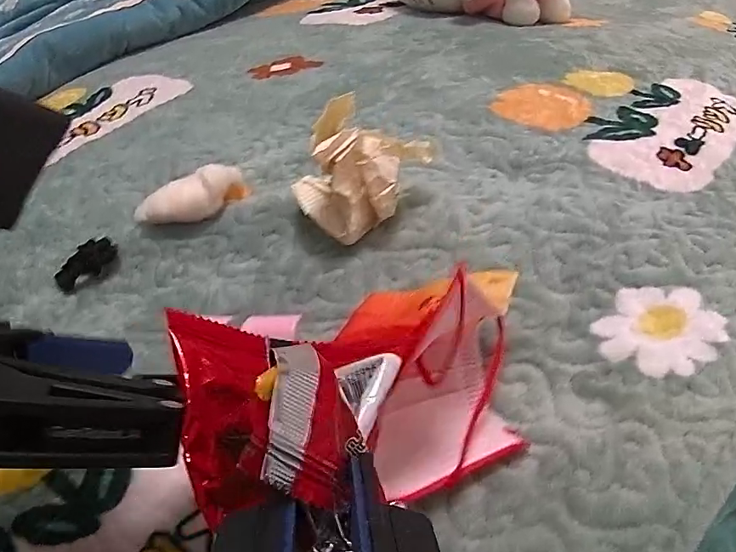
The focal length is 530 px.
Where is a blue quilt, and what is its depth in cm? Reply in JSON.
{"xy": [88, 14], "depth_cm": 71.9}
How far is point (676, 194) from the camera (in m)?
0.29
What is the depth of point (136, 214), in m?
0.38
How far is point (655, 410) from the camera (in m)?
0.20
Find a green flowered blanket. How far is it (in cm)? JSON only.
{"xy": [650, 156], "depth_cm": 32.2}
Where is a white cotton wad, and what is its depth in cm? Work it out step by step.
Pixel: (192, 198)
Edges: (142, 222), (241, 175)
Size in pixels = sqrt((241 - 142)^2 + (222 - 175)^2) = 110 px
Physical size ≈ 7.9 cm
Distance = focal length * physical size / size in pixels = 530 * 7.9 / 110 = 38.1 cm
